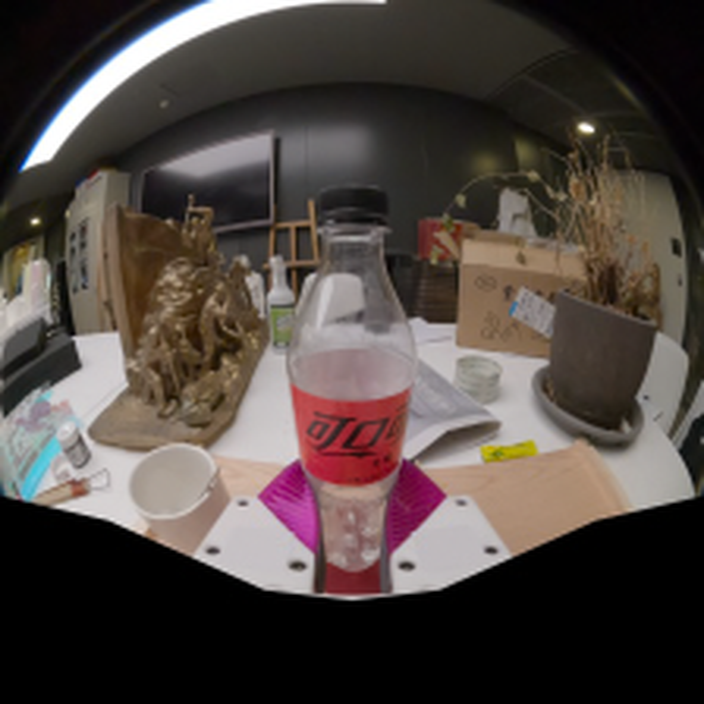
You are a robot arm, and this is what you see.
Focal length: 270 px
A straight line from the small white cup @ x=171, y=482 to the tan mat @ x=542, y=495 would be 39.5 cm long.
Measured from the camera, the tan mat @ x=542, y=495 is 22.3 cm away.
Out of the small bowl @ x=473, y=378 and the small white cup @ x=171, y=482, the one further from the camera is the small bowl.
The depth of point x=224, y=501 is 17.8 cm.
